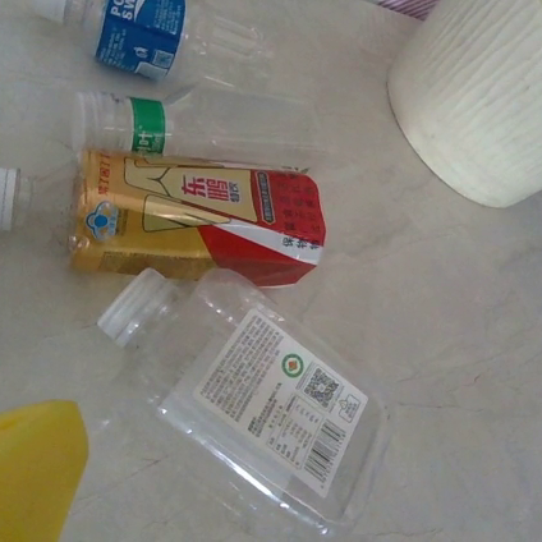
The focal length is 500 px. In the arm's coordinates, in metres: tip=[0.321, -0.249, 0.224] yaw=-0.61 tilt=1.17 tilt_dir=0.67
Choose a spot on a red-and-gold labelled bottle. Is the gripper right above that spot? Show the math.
Red-and-gold labelled bottle: at (198, 216)
Spot straight below the gripper: (90, 528)
Offset right in the picture: about 0.004 m
Offset up in the picture: about 0.137 m
Picture right, in the arm's axes = (cos(yaw), sin(yaw)) = (cos(-0.61), sin(-0.61)) = (0.820, -0.573)
Picture up, in the arm's axes = (-sin(yaw), cos(yaw)) = (0.573, 0.820)
Move = offset right * picture right + offset up * picture up = 0.004 * (0.820, -0.573) + 0.137 * (0.573, 0.820) = (0.082, 0.110) m
New position = tip + move = (0.321, -0.249) + (0.082, 0.110) = (0.403, -0.139) m
Length of the move = sqrt(0.082^2 + 0.110^2) = 0.137 m
Lined up (within 0.02 m)? 0.137 >= 0.02, so no
